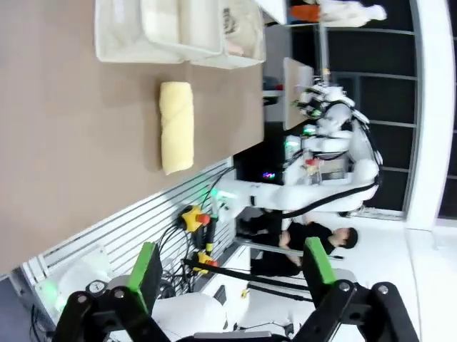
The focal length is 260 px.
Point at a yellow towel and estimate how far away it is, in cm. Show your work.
Position in the image: (176, 127)
Endpoints: (175, 82), (179, 171)
Size in the image = √((179 − 175)² + (171 − 82)²) = 89 px
True size ≈ 21.0 cm
Depth = focal length × true size / size in the image = 260 × 21.0 / 89 = 61.3 cm
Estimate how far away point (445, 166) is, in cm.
324.3
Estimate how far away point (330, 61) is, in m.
3.98
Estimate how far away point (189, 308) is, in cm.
44.3
